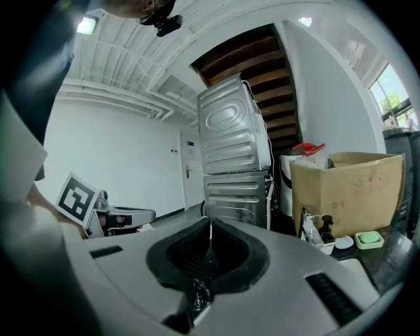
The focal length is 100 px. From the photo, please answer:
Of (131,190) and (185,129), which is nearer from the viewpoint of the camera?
(131,190)

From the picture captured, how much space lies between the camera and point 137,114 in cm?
167.2

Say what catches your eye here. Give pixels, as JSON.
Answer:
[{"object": "small dispenser", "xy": [327, 229]}]

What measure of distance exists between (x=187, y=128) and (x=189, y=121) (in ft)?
0.82

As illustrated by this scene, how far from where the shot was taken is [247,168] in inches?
25.55

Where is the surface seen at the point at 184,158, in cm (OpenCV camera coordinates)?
(-71.0, -23.2, 254.6)

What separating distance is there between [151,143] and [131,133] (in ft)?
1.51

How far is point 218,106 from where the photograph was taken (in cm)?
76.2

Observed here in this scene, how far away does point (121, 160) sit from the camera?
1410 mm

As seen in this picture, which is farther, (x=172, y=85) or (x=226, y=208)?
(x=172, y=85)

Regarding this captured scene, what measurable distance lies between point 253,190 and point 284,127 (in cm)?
180.3

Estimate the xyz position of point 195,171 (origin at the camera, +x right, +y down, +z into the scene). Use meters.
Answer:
(-0.454, 0.085, 2.798)

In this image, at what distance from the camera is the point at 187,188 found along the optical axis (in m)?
2.53

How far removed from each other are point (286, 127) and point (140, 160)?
2932 millimetres

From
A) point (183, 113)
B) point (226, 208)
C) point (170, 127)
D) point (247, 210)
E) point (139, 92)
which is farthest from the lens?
point (183, 113)

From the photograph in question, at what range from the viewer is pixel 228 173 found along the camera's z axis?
0.74 m

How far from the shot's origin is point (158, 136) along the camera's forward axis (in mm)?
2022

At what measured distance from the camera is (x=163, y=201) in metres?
1.98
